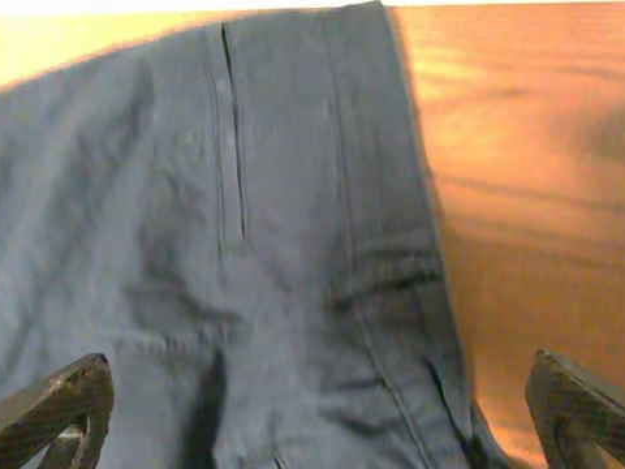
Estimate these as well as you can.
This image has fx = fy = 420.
distance from camera to the surface at (400, 136): 23.0 centimetres
depth to the surface at (508, 309): 18.6 centimetres
lens-to-surface at (404, 166) distance: 22.3 centimetres
farther one between the surface at (439, 417) and the surface at (340, 197): The surface at (340, 197)
the surface at (505, 272) distance from viewpoint: 19.1 centimetres
range the surface at (400, 136) to the surface at (340, 197): 4.8 centimetres
